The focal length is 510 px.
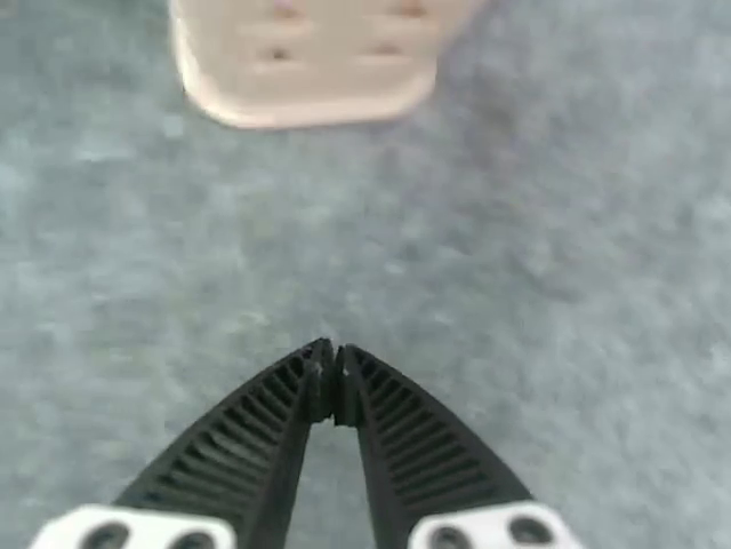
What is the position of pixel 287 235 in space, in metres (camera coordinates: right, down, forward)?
(-0.025, -0.011, 0.141)

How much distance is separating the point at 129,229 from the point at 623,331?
0.145 meters

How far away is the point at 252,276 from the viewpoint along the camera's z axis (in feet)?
0.451

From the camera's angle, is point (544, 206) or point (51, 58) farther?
point (544, 206)

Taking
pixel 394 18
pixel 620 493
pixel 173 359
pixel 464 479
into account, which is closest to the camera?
pixel 464 479

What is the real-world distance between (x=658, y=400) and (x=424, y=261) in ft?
0.281

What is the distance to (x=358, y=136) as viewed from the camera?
149 mm

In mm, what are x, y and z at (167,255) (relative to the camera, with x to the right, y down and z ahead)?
(-54, -5, 133)

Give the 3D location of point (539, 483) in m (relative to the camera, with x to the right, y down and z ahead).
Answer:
(0.047, 0.060, 0.149)

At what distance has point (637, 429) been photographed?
157 mm

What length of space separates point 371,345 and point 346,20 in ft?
0.265

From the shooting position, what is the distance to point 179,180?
13.6 centimetres

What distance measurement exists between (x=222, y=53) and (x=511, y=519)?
0.104 m

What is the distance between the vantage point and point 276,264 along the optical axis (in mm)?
139

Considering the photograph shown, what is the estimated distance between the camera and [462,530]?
7.4 centimetres

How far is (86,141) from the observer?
0.435ft

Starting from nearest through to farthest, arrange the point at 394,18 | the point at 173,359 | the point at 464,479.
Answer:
the point at 464,479, the point at 394,18, the point at 173,359

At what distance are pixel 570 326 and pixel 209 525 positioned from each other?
118 mm

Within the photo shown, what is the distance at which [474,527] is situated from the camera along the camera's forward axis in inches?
2.90

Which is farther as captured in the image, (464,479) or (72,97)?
(72,97)

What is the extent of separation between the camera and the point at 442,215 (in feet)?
0.496

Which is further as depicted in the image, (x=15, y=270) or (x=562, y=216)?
(x=562, y=216)
